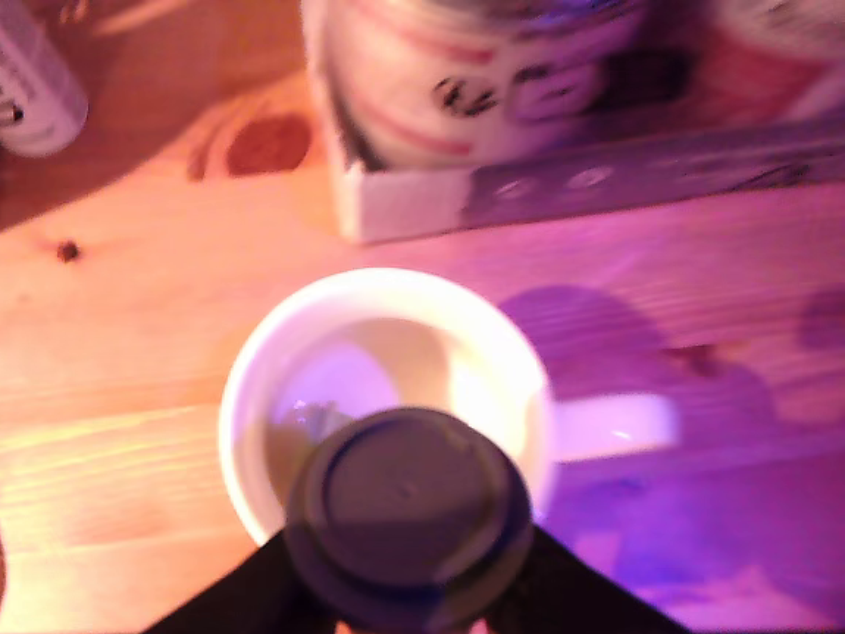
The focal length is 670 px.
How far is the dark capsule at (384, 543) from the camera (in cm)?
8.4
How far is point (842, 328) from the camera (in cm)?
25.7
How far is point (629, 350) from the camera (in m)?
0.256
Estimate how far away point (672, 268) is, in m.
0.264
